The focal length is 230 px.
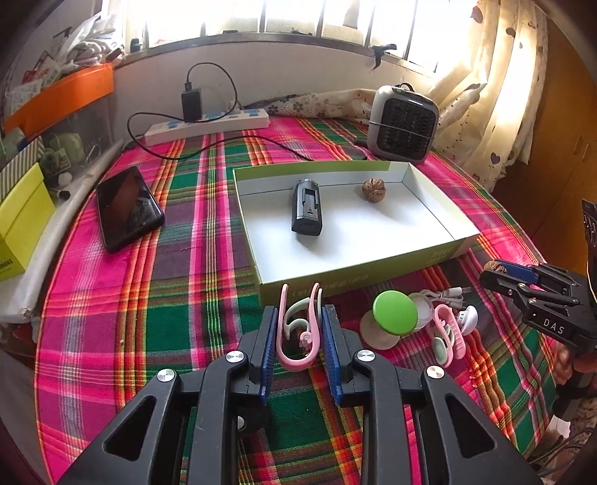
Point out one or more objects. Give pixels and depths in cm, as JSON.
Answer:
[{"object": "green box", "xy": [351, 278], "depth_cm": 16.1}, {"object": "power strip", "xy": [209, 125], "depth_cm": 36.7}, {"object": "green-topped stopper", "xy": [394, 317], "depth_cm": 13.3}, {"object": "phone", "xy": [127, 207], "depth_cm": 20.8}, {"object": "small heater", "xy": [405, 125], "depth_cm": 30.5}, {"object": "pink clip", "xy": [299, 332], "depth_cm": 11.4}]

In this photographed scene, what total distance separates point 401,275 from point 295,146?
0.27 metres

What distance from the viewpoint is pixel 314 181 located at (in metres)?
0.26

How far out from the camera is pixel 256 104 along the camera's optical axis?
0.46 m

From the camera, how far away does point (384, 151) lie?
0.34m

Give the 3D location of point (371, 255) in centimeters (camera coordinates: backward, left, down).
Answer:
(-20.4, -6.7, 0.2)

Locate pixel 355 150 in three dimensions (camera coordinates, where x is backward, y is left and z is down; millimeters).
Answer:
(-363, -100, -180)

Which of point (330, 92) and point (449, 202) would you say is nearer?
point (449, 202)

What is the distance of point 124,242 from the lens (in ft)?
0.60

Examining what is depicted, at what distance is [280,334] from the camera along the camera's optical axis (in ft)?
0.35

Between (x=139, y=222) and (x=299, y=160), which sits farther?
(x=299, y=160)

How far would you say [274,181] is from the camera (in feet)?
0.80

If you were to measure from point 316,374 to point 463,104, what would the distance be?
703 mm

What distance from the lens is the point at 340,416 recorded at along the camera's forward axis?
0.379 ft

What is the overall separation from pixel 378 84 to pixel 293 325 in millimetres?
670

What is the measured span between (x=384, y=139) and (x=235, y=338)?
1.180 feet

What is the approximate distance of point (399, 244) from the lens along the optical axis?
0.712ft

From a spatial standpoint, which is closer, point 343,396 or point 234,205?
point 343,396
